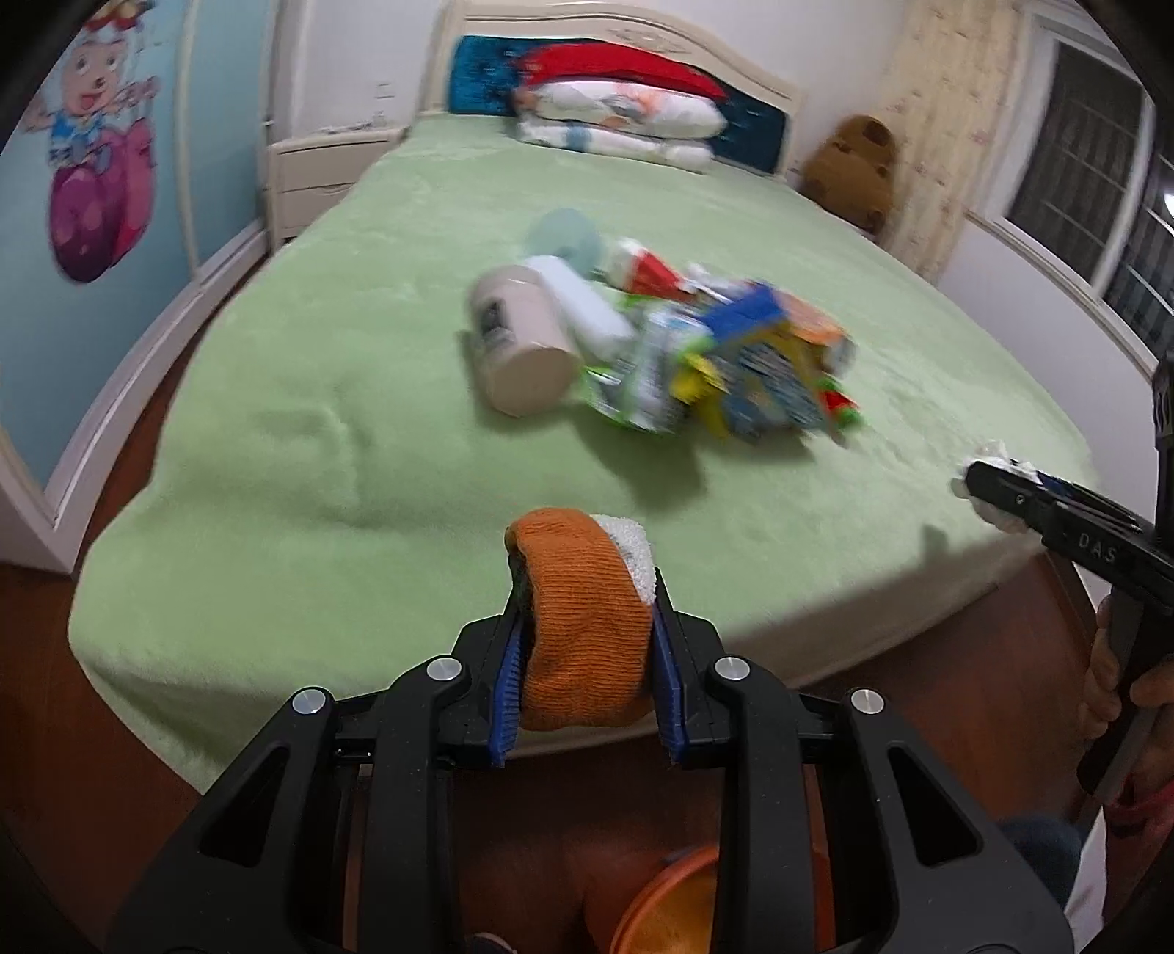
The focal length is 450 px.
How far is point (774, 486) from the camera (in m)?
0.242
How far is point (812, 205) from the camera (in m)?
1.589
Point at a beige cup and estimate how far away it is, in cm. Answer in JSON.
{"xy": [527, 362], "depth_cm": 21.4}
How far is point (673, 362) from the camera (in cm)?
21.8
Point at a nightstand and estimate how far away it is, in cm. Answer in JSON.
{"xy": [315, 170], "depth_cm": 117.1}
